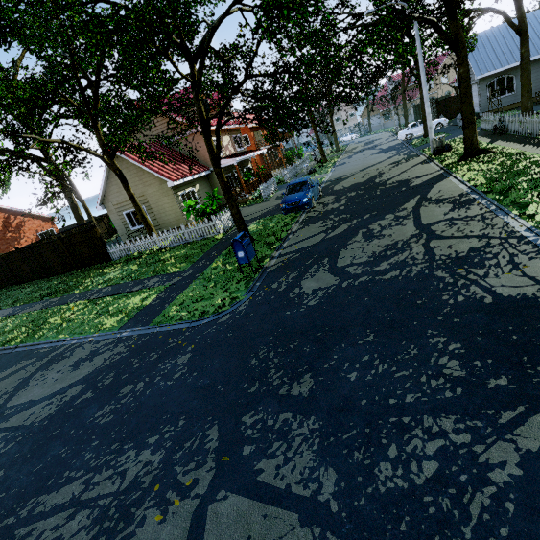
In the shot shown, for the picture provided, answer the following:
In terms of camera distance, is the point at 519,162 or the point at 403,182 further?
the point at 403,182

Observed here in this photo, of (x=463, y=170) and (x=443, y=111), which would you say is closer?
(x=463, y=170)

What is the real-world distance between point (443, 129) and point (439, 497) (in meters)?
32.6

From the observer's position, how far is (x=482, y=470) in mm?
3029

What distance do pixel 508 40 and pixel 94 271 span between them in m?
35.5

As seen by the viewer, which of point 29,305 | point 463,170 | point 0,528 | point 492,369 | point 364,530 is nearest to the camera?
point 364,530

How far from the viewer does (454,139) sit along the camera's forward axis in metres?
21.0

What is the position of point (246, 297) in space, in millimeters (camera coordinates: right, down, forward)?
(-625, 754, 8558)

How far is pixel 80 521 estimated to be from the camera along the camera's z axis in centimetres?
410

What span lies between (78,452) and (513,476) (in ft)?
19.8

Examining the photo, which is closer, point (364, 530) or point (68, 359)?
point (364, 530)

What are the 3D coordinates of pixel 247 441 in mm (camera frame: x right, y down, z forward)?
(-294, 2340, 4295)

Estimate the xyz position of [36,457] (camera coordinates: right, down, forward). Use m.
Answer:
(-3.98, 3.19, 5.51)

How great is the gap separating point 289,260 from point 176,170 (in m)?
14.8

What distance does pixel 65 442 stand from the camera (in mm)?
5595

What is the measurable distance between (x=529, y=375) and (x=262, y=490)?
3516mm

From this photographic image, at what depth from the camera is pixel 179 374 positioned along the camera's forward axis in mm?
6301

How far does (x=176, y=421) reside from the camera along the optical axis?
16.8 feet

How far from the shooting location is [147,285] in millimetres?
12571

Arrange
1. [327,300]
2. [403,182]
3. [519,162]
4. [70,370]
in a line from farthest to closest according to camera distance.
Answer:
[403,182] → [519,162] → [70,370] → [327,300]

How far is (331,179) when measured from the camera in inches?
905

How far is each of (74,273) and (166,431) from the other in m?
18.4

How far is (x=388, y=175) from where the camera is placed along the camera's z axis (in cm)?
1759
